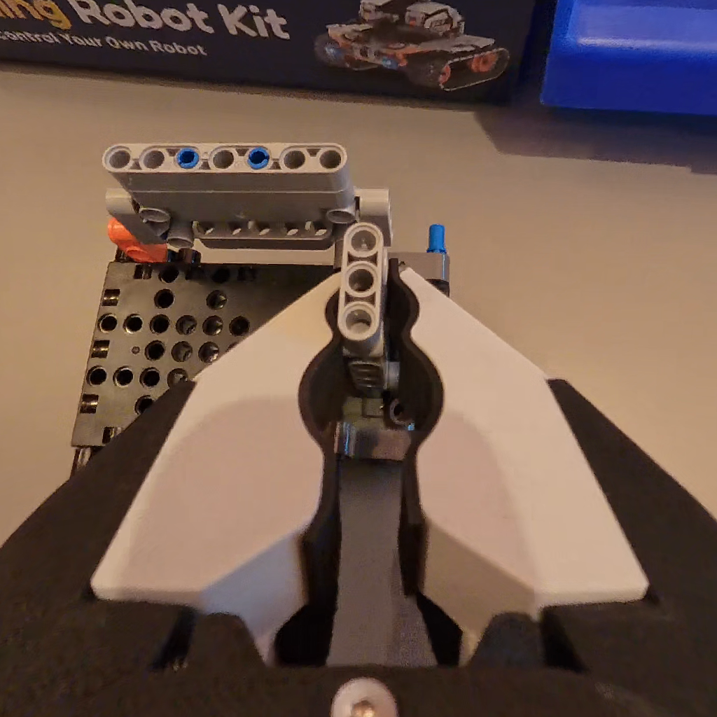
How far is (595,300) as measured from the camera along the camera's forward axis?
18.0cm

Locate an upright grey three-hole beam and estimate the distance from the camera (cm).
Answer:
[362, 282], 11.6 cm

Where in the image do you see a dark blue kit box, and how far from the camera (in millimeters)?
(210, 5), 170 millimeters

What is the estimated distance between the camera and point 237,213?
0.472 ft

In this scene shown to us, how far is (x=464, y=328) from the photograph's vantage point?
4.20 inches

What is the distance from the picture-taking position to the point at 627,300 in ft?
0.587

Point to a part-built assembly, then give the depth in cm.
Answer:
(225, 237), 15.1 cm

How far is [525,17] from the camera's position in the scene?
154 millimetres

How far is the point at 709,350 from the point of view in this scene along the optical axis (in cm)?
17.3

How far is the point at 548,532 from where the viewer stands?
7.1 cm

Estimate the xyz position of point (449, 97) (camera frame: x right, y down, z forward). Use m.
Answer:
(0.033, -0.094, 0.194)

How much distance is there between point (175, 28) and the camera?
182 millimetres
